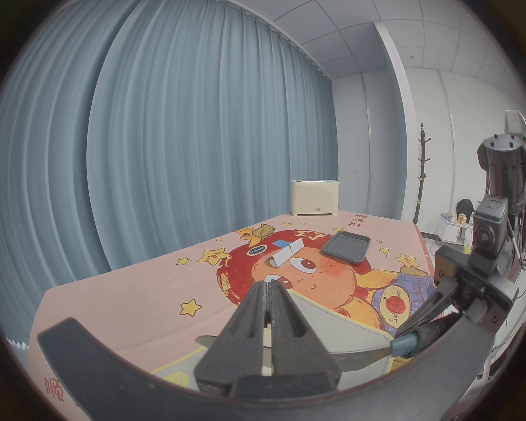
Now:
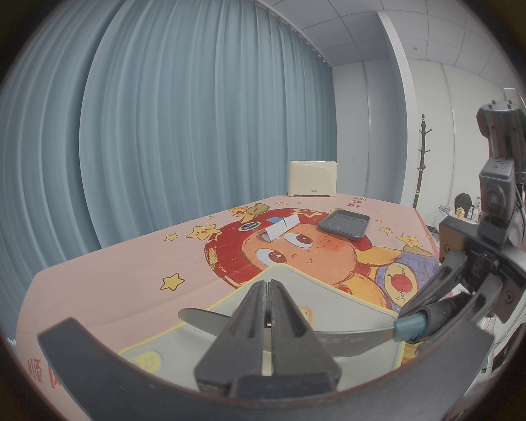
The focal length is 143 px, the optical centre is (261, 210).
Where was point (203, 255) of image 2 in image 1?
[216, 280]
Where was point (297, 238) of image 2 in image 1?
[302, 262]
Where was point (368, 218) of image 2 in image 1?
[369, 239]
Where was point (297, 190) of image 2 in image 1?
[300, 209]
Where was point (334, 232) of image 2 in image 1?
[336, 256]
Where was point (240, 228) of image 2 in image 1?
[248, 252]
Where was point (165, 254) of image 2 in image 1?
[179, 279]
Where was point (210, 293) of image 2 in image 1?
[226, 319]
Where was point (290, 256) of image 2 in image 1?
[296, 282]
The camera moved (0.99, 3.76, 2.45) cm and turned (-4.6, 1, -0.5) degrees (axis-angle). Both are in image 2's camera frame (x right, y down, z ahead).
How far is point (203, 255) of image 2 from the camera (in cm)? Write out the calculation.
In image 1: (216, 280)
Lens distortion: too large to triangulate
Estimated depth ≈ 24.8 cm
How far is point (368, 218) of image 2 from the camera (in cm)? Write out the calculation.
In image 1: (369, 239)
Lens distortion: too large to triangulate
Estimated depth ≈ 34.3 cm
